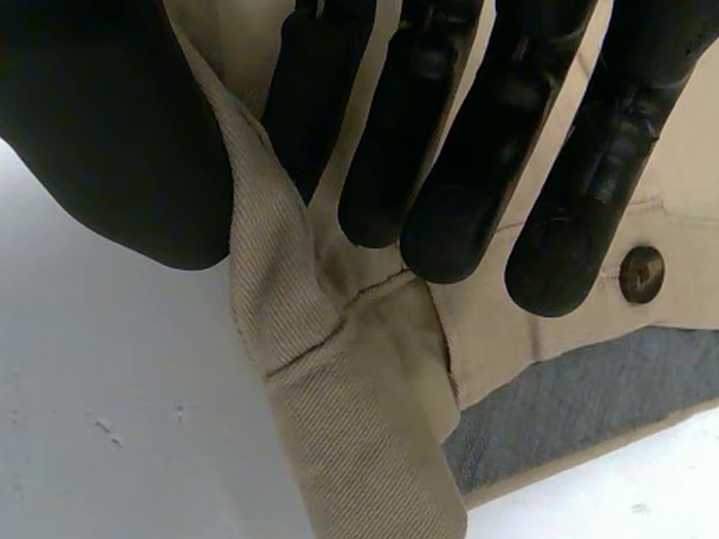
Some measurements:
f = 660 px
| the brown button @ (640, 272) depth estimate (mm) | 211 |
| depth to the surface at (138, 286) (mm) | 154 |
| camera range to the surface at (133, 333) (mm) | 151 |
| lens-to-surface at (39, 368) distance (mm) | 141 |
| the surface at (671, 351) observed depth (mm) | 211 |
